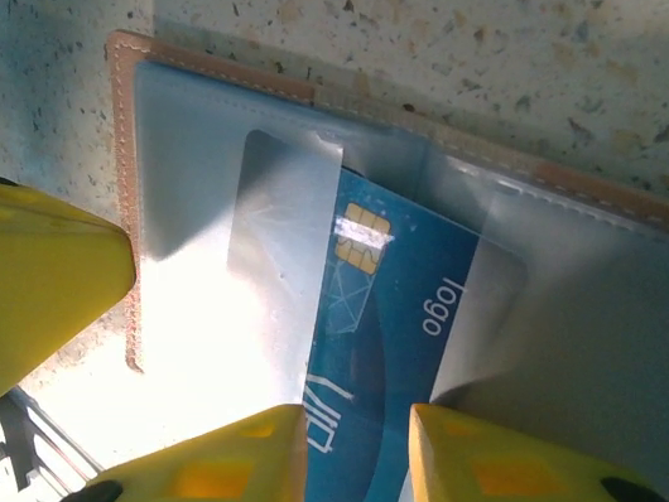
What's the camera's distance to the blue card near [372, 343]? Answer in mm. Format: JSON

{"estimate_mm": 93}

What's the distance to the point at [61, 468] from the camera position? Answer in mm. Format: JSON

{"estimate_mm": 268}

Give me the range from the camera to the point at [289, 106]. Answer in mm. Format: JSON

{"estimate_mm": 92}

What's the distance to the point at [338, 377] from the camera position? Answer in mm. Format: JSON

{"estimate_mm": 101}

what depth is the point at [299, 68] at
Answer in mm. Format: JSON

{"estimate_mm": 95}

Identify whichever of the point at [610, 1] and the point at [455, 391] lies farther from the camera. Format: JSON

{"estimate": "point at [455, 391]"}

